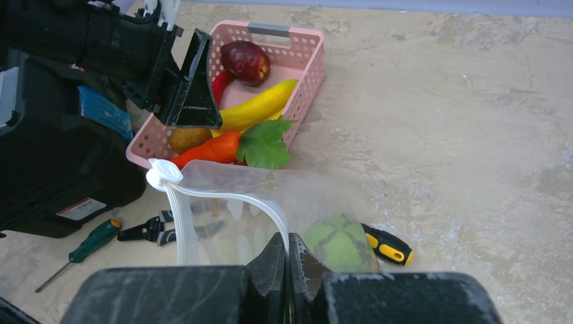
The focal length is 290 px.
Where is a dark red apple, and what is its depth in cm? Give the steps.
Location: (245, 61)
Opposite edges: (227, 43), (264, 80)
Size in the image = sqrt((264 - 227)^2 + (80 - 43)^2) = 52 px
Physical size ≈ 8.6 cm
Depth = focal length * physical size / size in the image = 290 * 8.6 / 52 = 48.0 cm
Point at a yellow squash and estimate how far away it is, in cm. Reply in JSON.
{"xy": [261, 108], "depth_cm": 43.1}
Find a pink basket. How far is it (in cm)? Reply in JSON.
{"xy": [295, 53], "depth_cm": 50.3}
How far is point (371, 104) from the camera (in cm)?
47.2
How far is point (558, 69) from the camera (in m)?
0.43
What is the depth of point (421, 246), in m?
0.36
